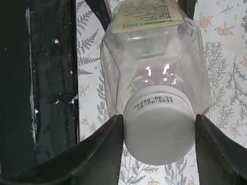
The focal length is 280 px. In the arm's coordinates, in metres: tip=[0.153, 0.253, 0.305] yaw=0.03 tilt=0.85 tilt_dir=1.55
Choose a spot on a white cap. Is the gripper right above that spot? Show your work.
White cap: at (158, 138)
Going straight down, the gripper lands at: (159, 121)
Gap right in the image ≈ -0.001 m
Gap up in the image ≈ -0.009 m
Image right, in the arm's axes = (cos(yaw), sin(yaw)) = (cos(0.03), sin(0.03)) = (1.000, 0.030)
Image up, in the arm's axes = (-sin(yaw), cos(yaw)) = (-0.030, 1.000)
Move = gap right · image right + gap up · image up = -0.001 · (1.000, 0.030) + (-0.009) · (-0.030, 1.000) = (-0.001, -0.009) m
Target = tip + move = (0.153, 0.253) + (-0.001, -0.009) = (0.152, 0.244) m
Length of the move = √((-0.001)² + (-0.009)²) = 0.009 m
Lined up (within 0.02 m)? 0.009 < 0.02, so yes
